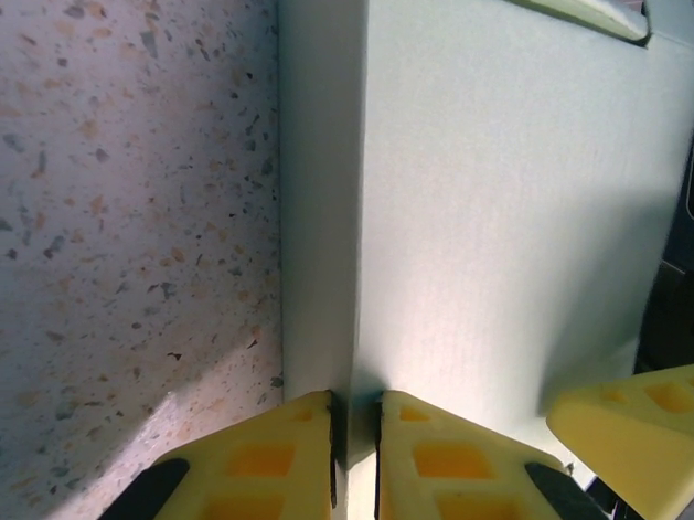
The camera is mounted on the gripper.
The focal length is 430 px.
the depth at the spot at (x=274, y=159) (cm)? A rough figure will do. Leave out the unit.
11

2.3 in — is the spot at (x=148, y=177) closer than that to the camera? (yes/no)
No

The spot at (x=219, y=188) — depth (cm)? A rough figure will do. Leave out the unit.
9

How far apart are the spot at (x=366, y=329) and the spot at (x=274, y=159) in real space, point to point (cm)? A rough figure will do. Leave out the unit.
5

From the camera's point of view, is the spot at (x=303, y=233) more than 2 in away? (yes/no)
Yes

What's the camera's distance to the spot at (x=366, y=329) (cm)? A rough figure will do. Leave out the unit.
9

